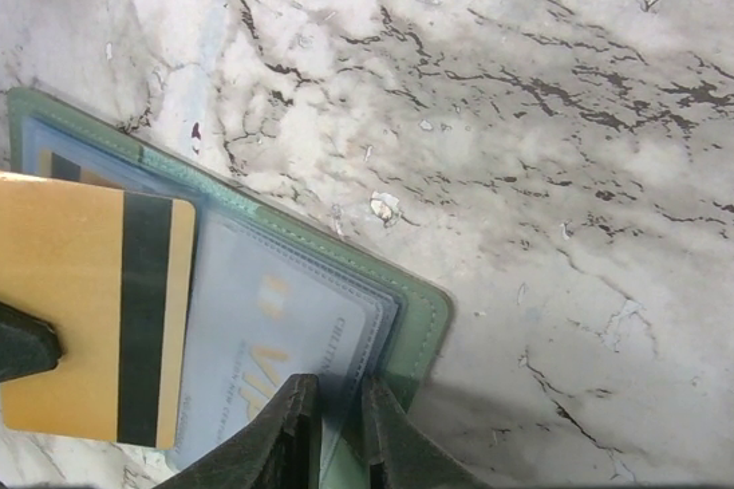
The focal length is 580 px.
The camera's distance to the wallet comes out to fifteen centimetres.
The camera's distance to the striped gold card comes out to sixteen centimetres.
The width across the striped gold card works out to five centimetres.
